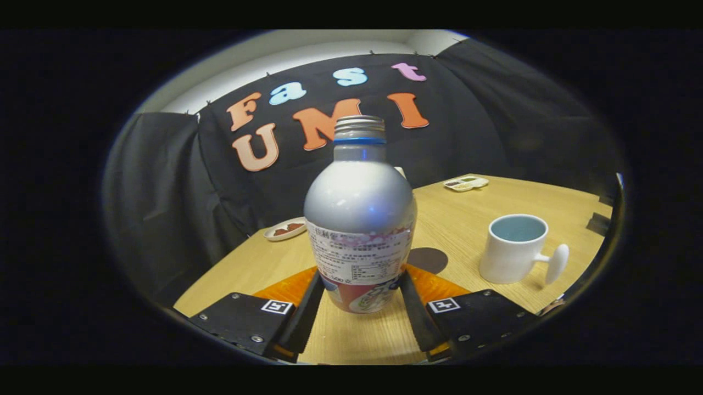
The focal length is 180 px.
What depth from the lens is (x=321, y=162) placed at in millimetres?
731

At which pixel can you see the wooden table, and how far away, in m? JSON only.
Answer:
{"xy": [467, 219], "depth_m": 0.314}

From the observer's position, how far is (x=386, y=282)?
0.098 metres

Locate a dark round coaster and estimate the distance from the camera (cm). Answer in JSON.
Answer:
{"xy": [428, 259], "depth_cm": 24.4}

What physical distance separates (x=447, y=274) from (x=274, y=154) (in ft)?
2.659

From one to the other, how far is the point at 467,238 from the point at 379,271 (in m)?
0.244

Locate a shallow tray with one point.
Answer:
(466, 183)

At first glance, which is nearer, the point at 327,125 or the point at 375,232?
the point at 375,232

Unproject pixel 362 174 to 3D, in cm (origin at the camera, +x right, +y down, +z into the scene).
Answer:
(0.3, -1.6, 8.1)

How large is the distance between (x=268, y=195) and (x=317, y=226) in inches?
32.44

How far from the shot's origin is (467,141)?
636 millimetres

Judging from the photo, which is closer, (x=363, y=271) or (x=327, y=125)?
(x=363, y=271)

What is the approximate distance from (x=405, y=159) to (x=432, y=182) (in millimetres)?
160

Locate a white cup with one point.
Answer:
(513, 249)

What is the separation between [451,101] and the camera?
0.579 meters

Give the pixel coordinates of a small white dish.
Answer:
(285,229)

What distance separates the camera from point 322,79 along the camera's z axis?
0.603 metres

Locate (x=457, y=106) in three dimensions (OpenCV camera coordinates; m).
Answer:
(0.450, -0.500, 0.582)

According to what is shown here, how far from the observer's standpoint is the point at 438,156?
0.675m

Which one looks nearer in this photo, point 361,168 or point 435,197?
point 361,168

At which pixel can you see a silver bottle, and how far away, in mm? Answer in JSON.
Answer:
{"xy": [360, 208], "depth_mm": 76}

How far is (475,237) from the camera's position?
247 millimetres

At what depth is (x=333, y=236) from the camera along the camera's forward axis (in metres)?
0.081
